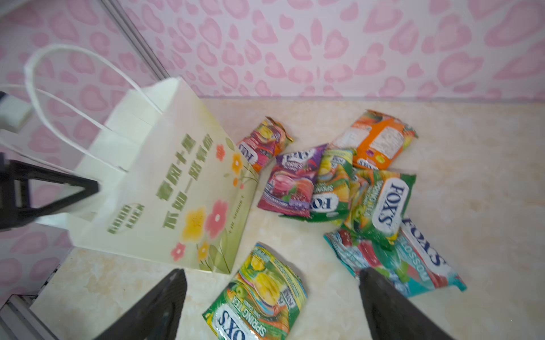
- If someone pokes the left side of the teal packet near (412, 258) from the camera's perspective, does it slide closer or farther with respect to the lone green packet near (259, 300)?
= farther
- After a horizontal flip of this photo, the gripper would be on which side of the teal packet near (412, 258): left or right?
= right
